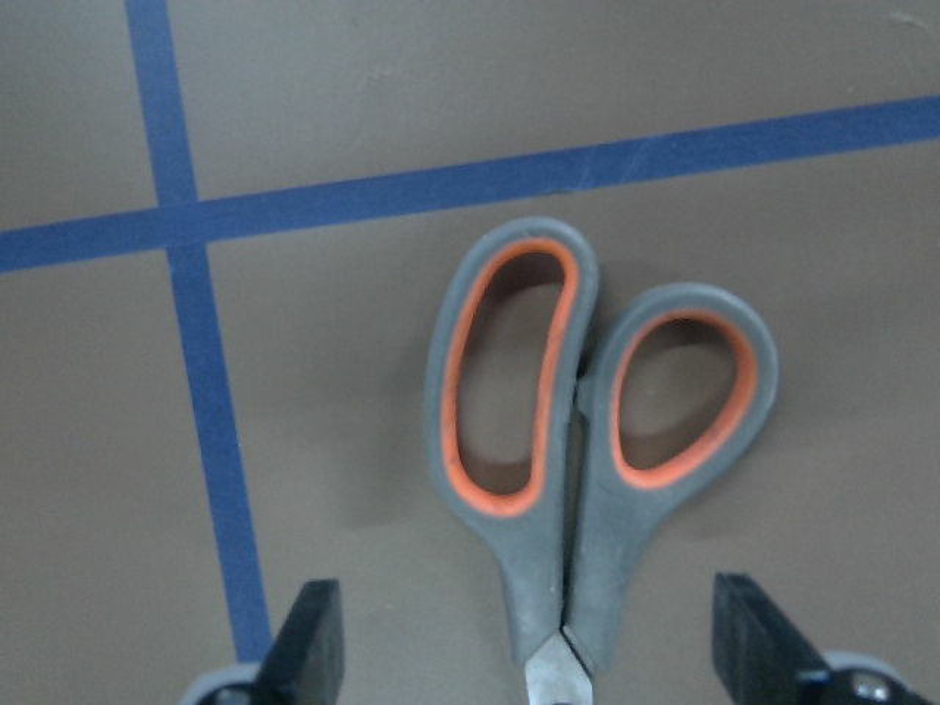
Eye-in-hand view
- how far is the scissors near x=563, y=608 off the gripper centerline, left or right? (Unit: inches)
- 0.4 in right.
- In the eye-in-hand camera, how far vertically is the handle near x=520, y=522 from the gripper's approach line? (Unit: inches)
- 0.7 in up.
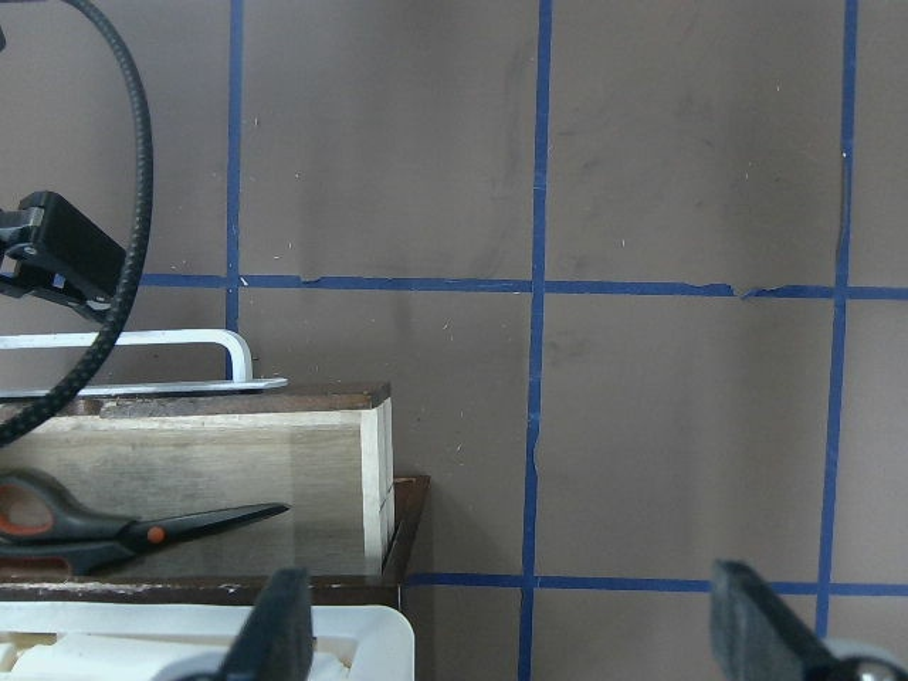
- how far is the scissors off the gripper centerline, left or right? (Unit: inches)
- 10.5 in left.
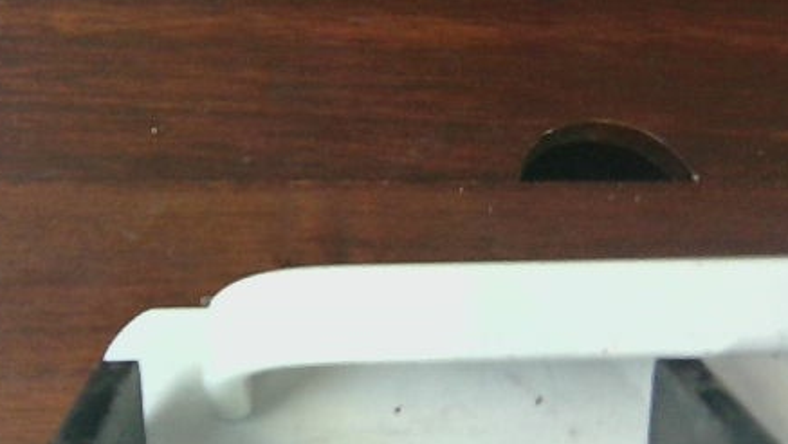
- how far is the handle off the gripper centerline, left or right? (Unit: inches)
- 1.7 in right.
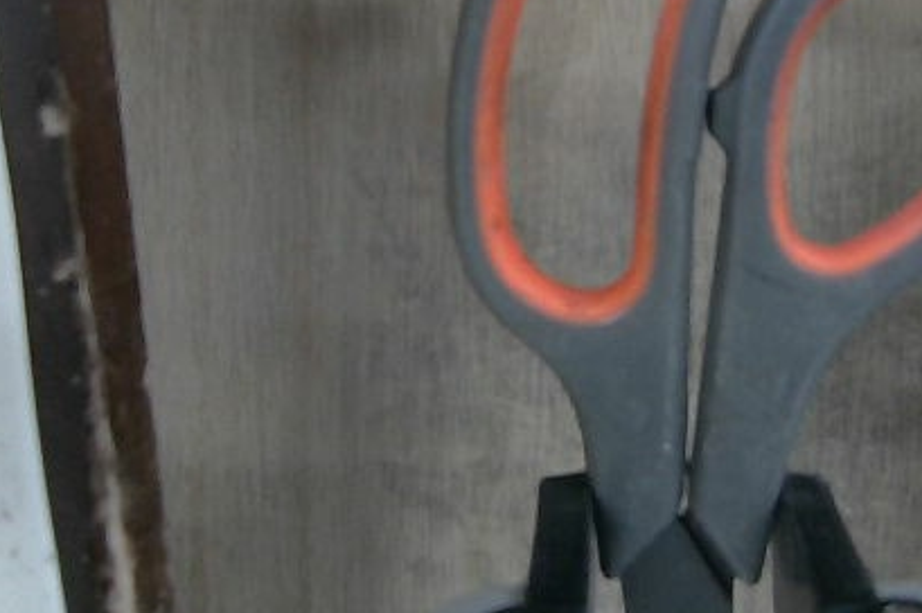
- how far is the handle near x=616, y=336 off the gripper centerline, left or right? (Unit: inches)
- 0.4 in left.
